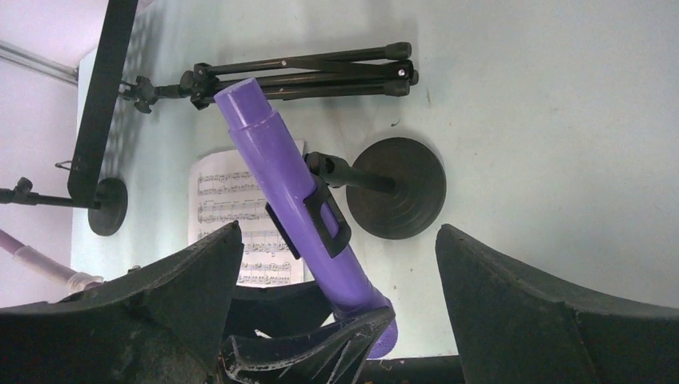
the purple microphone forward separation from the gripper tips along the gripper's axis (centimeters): 5
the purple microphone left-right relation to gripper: left
